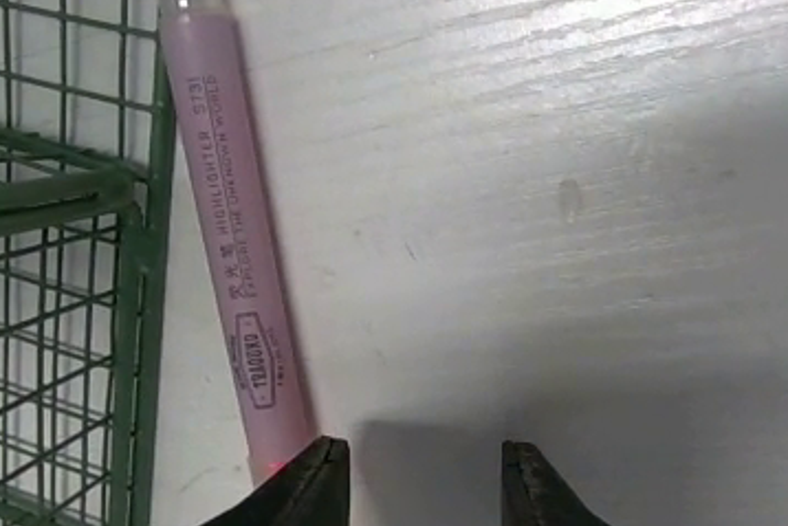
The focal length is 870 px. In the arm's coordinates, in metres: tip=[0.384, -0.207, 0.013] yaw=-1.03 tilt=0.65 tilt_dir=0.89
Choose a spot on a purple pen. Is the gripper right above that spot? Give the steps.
Purple pen: pixel (194, 16)
Going straight down, the gripper lands at: (434, 447)
Gap right in the picture: about -0.037 m
Gap up in the picture: about 0.073 m
Picture right, in the arm's axes = (cos(yaw), sin(yaw)) = (cos(-1.03), sin(-1.03)) = (0.515, -0.857)
Picture up, in the arm's axes = (-sin(yaw), cos(yaw)) = (0.857, 0.515)
Move = gap right * picture right + gap up * picture up = -0.037 * (0.515, -0.857) + 0.073 * (0.857, 0.515) = (0.044, 0.069) m
Goal = tip + move = (0.384, -0.207) + (0.044, 0.069) = (0.428, -0.138) m
Distance to move = sqrt(0.044^2 + 0.069^2) = 0.082 m
Lined up (within 0.02 m)? 0.082 >= 0.02, so no
